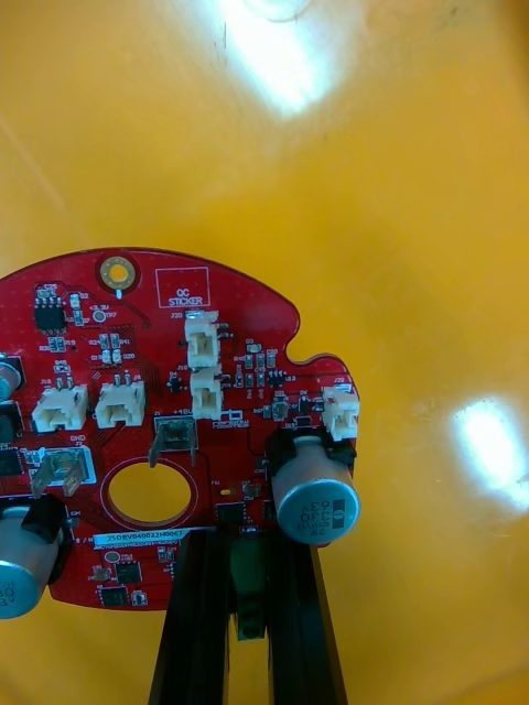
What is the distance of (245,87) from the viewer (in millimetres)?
110

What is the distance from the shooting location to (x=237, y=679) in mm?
173

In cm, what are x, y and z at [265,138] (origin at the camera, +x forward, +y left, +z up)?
(11.3, -0.3, 5.4)

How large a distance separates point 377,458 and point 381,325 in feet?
0.151

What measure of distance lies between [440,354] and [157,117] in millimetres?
105

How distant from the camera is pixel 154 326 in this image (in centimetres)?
8.6

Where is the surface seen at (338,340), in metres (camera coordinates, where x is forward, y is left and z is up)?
(0.131, -0.026, 0.000)

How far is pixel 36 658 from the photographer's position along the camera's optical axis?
16.5 cm

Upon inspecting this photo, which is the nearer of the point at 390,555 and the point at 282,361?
the point at 282,361

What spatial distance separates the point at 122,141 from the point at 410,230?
0.268ft

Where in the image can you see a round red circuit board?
(165,398)

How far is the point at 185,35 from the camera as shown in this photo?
0.106m

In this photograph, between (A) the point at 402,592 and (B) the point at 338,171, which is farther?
(A) the point at 402,592

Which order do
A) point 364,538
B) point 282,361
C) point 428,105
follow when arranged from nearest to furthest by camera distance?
point 282,361 < point 428,105 < point 364,538

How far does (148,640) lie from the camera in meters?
0.164

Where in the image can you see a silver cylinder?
(315, 503)

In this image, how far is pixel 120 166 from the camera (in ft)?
0.376

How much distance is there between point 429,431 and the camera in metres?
0.141
